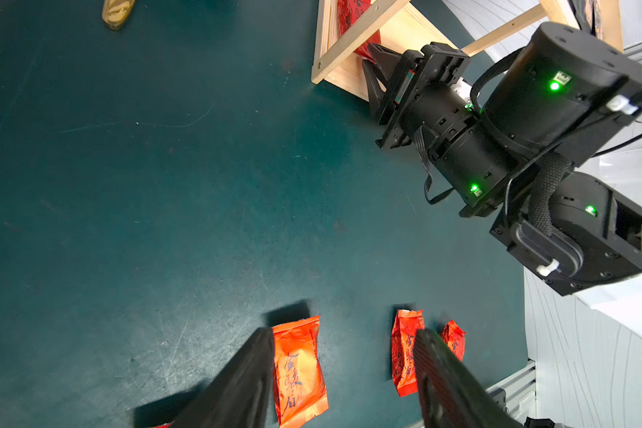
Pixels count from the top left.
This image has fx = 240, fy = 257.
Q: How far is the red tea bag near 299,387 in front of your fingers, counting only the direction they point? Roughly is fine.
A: 8 cm
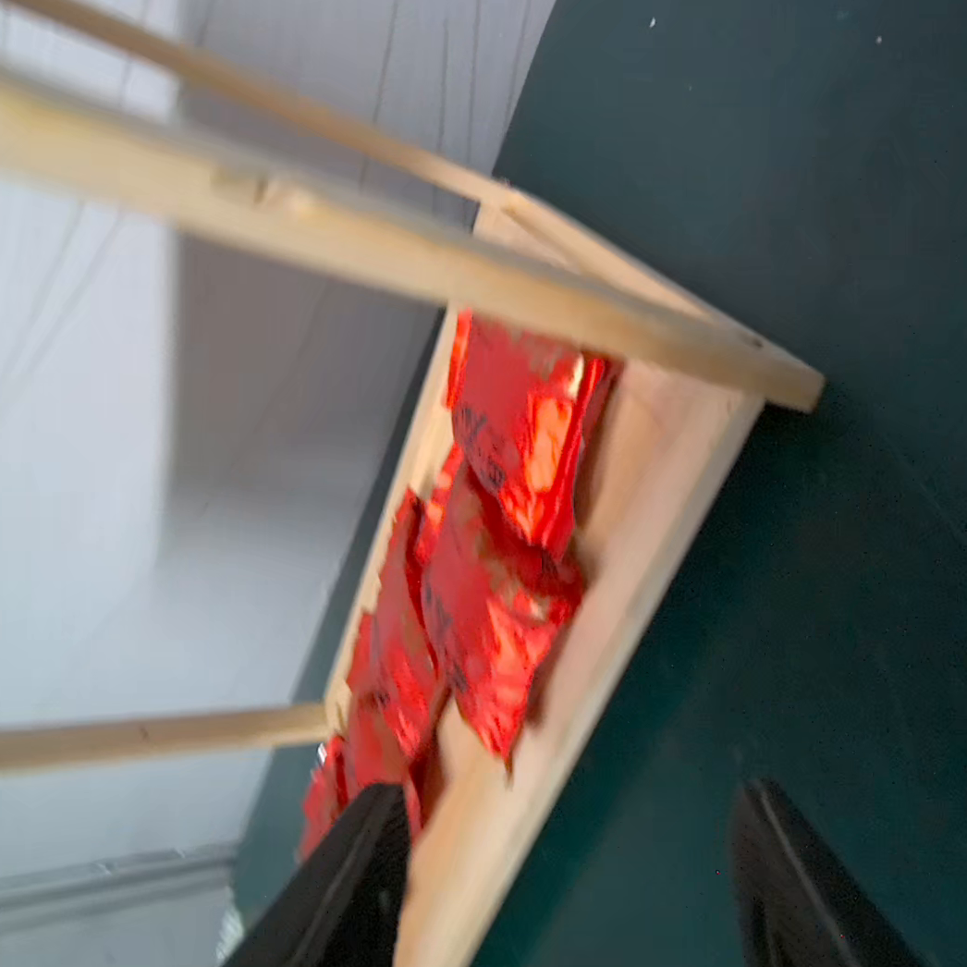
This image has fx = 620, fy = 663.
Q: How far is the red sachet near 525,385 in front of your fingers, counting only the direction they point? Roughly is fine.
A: 11 cm
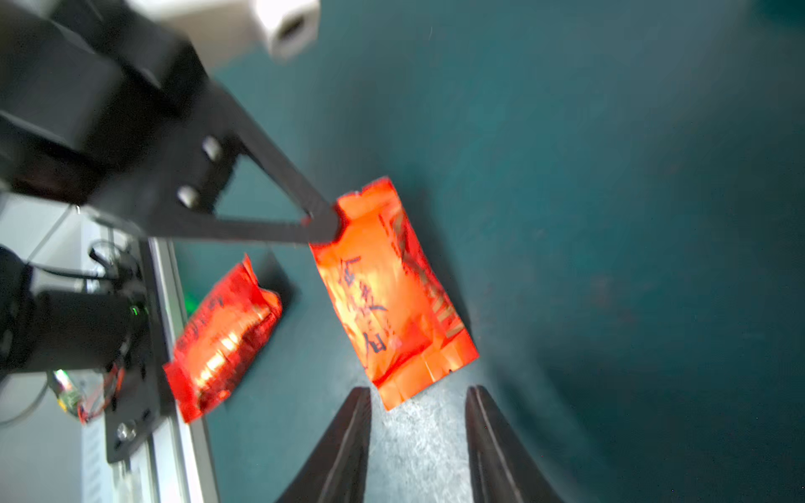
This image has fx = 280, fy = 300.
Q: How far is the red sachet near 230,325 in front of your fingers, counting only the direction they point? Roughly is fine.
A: 9 cm
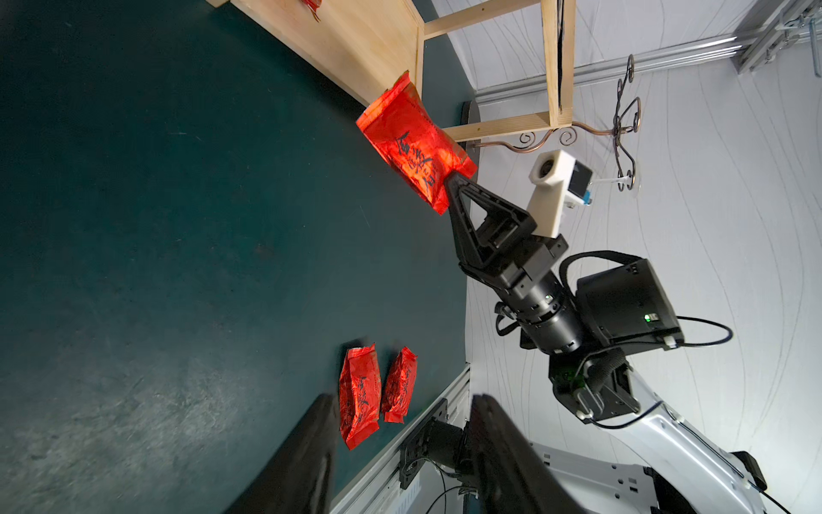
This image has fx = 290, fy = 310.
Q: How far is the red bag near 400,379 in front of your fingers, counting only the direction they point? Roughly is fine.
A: 22 cm
